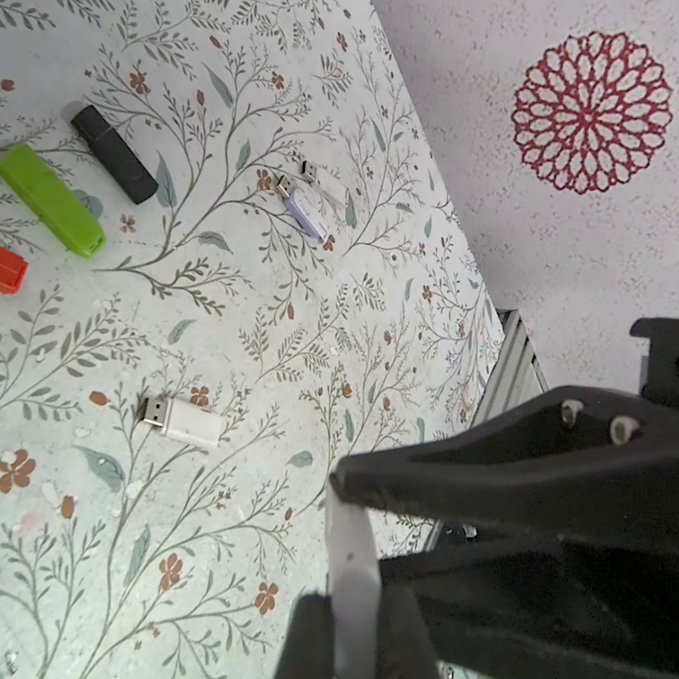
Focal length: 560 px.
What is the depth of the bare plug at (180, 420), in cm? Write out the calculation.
Actual size ≈ 4.9 cm
Opposite edges: (140, 408), (221, 433)
Size in the image = sqrt((221 - 140)^2 + (433 - 408)^2) = 85 px
Depth = focal length * actual size / size in the image = 560 * 4.9 / 85 = 32.3 cm
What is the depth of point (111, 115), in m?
0.312
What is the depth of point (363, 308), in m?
0.472
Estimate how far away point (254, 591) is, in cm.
32.6
